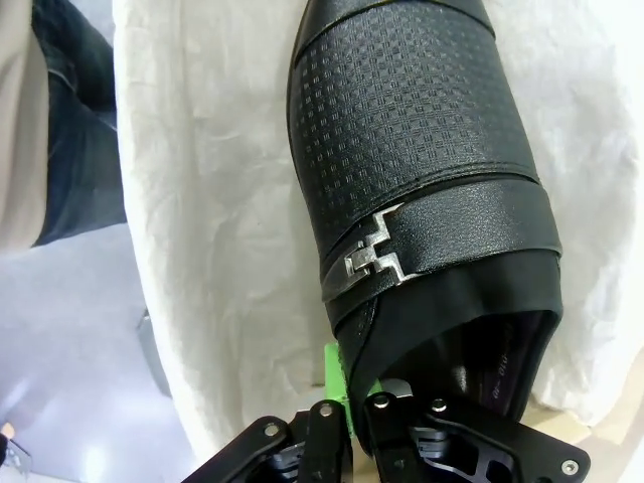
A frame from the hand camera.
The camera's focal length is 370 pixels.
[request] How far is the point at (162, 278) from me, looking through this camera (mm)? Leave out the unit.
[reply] 125
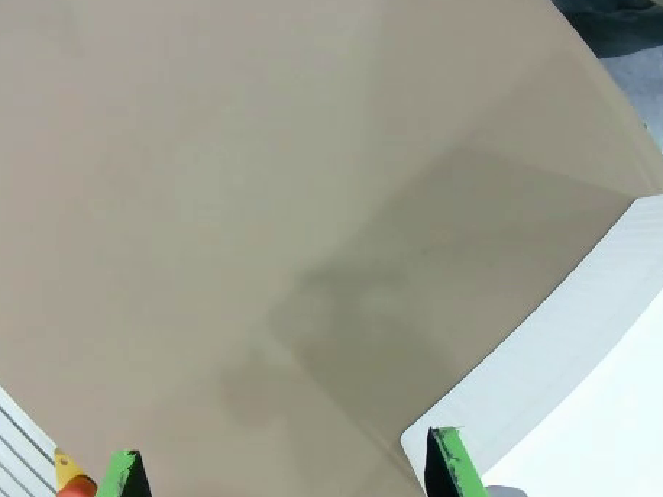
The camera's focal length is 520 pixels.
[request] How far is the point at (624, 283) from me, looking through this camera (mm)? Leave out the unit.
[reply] 340
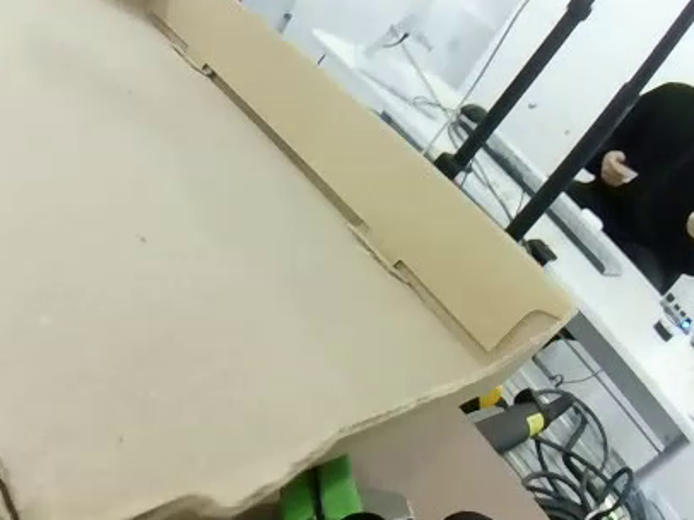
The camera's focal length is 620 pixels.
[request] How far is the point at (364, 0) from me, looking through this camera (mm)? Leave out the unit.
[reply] 2576
